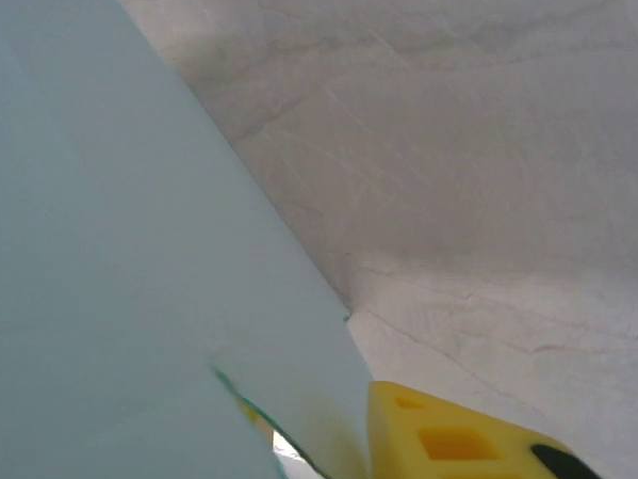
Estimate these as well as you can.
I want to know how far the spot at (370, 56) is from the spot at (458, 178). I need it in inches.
2.9
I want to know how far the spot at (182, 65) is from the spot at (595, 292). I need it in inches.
9.1
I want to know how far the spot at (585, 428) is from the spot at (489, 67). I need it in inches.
6.2
